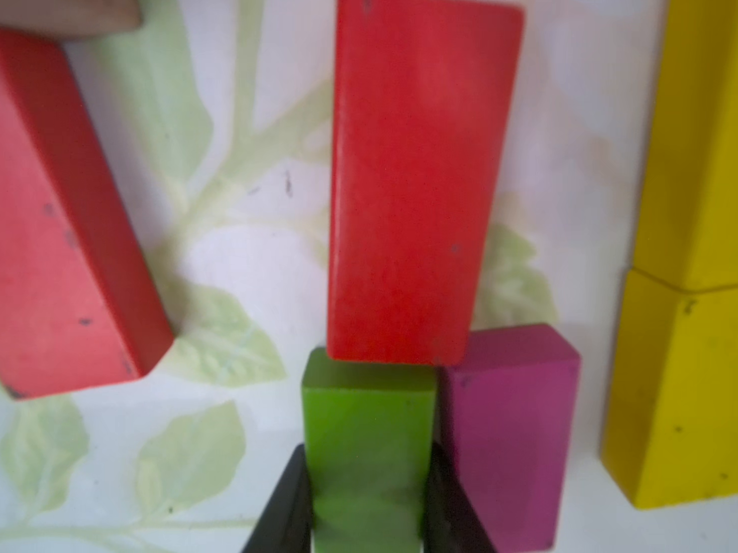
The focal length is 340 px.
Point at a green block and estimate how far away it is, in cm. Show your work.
Location: (366, 405)
Opposite edges: (305, 449), (430, 458)
Apparent size = √((430 - 305)² + (458 - 449)²) = 125 px
Actual size ≈ 2.9 cm
Distance = focal length · actual size / apparent size = 340 · 2.9 / 125 = 7.9 cm
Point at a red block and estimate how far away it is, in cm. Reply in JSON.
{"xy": [420, 175], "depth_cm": 5.9}
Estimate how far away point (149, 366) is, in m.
0.074
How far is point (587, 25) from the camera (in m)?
0.064
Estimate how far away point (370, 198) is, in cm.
6.0
